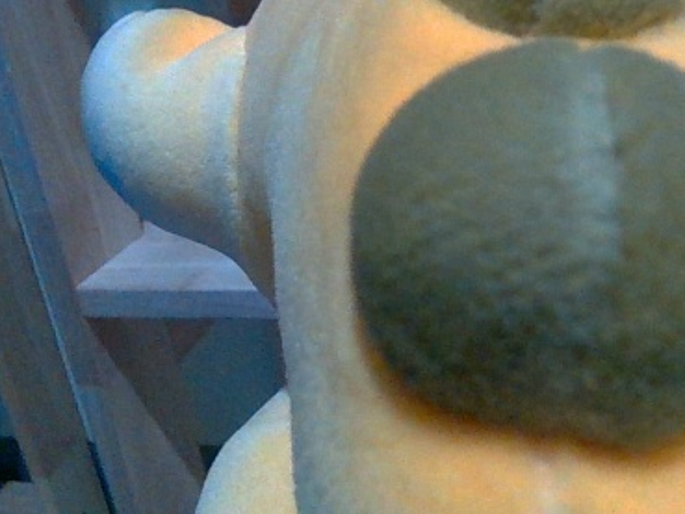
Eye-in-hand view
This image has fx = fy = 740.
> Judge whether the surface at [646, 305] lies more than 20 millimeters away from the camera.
yes
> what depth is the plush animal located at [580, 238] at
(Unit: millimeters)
about 46 millimeters
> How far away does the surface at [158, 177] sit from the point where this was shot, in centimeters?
about 12.4 centimeters
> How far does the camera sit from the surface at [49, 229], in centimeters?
about 40.3 centimeters
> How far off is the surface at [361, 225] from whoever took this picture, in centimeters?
about 5.4 centimeters
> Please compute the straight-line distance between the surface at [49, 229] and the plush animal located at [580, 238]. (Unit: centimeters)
about 39.4 centimeters
